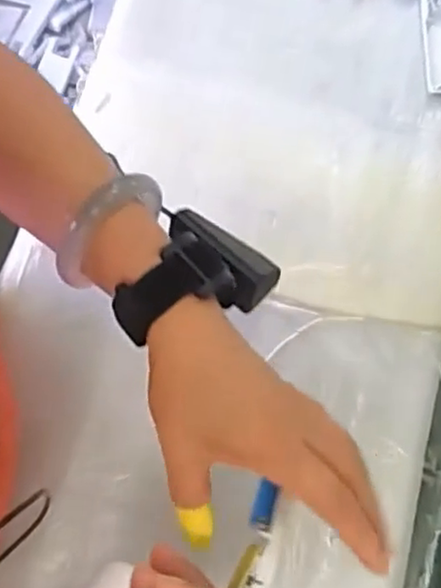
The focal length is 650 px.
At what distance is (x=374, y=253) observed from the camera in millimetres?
513

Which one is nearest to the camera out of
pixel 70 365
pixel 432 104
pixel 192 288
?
pixel 192 288

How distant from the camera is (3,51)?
0.353m

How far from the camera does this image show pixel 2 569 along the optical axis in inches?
19.26

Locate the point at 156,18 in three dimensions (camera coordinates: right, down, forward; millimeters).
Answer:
(-57, -250, 572)

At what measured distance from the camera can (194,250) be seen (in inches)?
13.23

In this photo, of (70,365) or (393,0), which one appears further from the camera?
(393,0)

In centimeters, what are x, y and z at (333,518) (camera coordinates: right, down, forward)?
(5.6, 10.9, 32.1)

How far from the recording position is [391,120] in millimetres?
539

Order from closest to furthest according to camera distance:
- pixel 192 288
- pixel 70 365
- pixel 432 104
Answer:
pixel 192 288, pixel 70 365, pixel 432 104

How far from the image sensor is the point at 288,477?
0.325 metres

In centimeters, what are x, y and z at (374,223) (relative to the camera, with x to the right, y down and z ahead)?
(12.6, -5.8, 51.6)

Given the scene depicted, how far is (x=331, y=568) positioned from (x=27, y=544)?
0.727 feet

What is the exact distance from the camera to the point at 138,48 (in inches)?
21.98

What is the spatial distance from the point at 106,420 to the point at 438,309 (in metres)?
0.272

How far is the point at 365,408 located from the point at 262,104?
265 millimetres

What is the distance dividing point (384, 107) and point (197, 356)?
0.325 metres

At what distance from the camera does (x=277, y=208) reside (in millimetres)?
516

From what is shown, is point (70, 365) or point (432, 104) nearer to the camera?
point (70, 365)

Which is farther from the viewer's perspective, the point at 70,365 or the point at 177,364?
the point at 70,365

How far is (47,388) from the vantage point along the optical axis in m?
0.491

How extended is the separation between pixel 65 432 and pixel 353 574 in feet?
0.756

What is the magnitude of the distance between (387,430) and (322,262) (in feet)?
0.456
